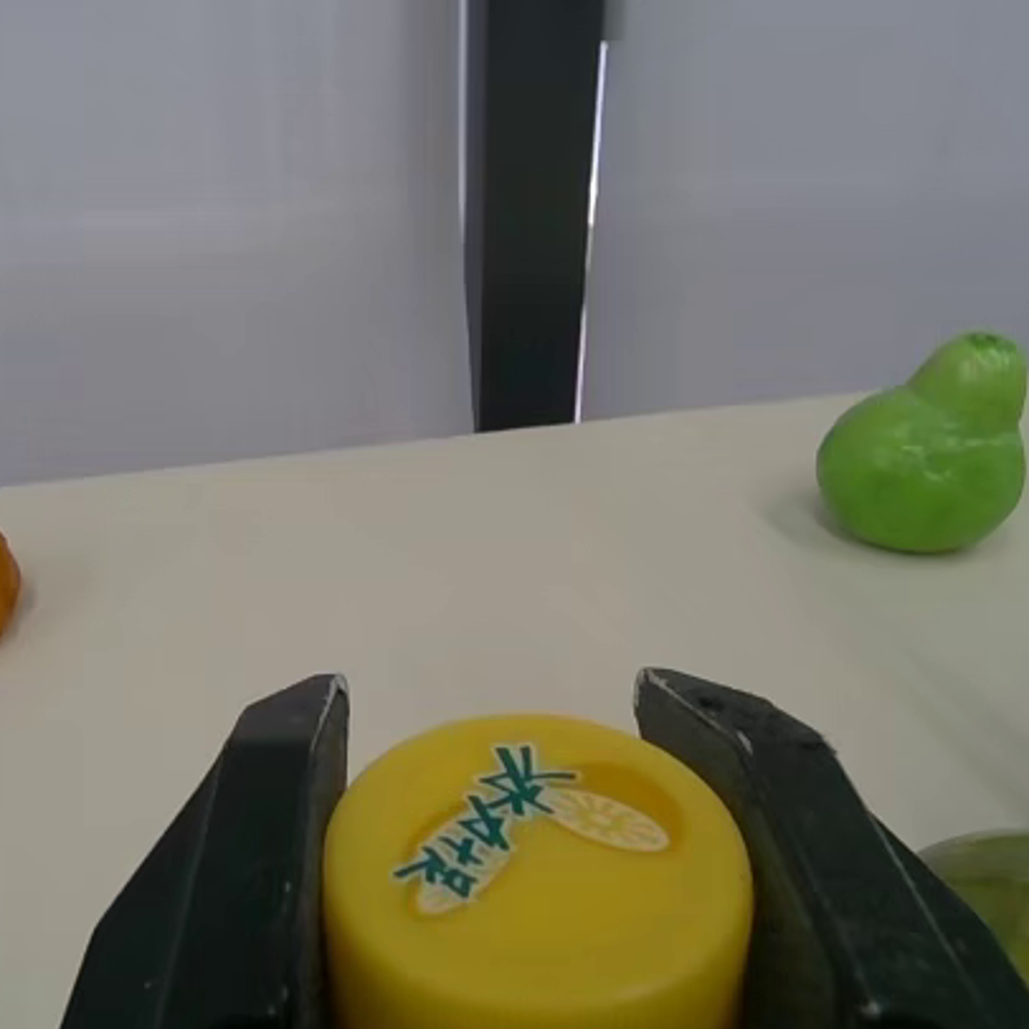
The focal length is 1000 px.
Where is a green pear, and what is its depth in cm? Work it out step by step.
Location: (923, 467)
Edges: (897, 388), (993, 528)
Size in the image = √((993 - 897)² + (528 - 388)²) = 170 px
Actual size ≈ 6.7 cm
Depth = focal length · actual size / size in the image = 1000 · 6.7 / 170 = 39.4 cm
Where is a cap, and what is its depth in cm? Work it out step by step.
Location: (541, 880)
Edges: (330, 956), (743, 956)
Size in the image = 743 - 330 = 413 px
Actual size ≈ 2.7 cm
Depth = focal length · actual size / size in the image = 1000 · 2.7 / 413 = 6.5 cm
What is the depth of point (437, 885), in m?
0.069
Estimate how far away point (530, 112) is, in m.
0.577
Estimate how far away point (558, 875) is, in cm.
7.0
